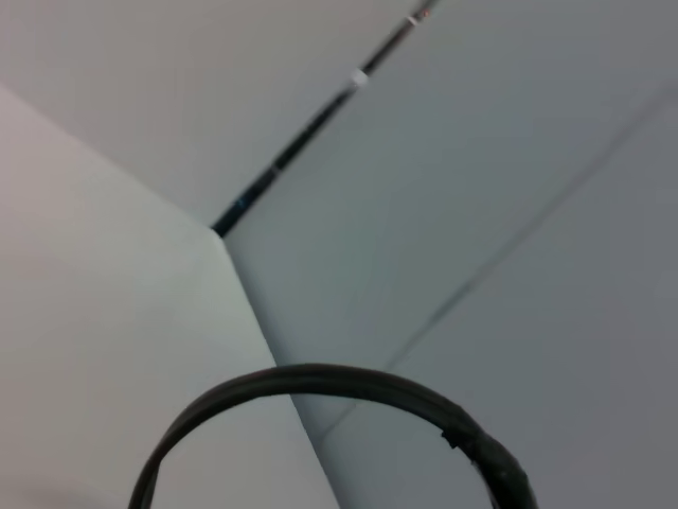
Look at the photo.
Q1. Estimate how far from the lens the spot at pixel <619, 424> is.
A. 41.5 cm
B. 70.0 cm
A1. A.

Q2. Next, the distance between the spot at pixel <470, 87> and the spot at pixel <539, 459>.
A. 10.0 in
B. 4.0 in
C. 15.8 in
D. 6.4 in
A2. C.

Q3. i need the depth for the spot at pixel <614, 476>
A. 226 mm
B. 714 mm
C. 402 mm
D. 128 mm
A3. C.

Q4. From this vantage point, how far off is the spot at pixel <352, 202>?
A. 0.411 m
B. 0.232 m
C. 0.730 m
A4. C.

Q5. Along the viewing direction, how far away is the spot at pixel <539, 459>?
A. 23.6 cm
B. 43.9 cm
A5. B.

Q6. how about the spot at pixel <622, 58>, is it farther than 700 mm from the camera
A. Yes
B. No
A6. B.

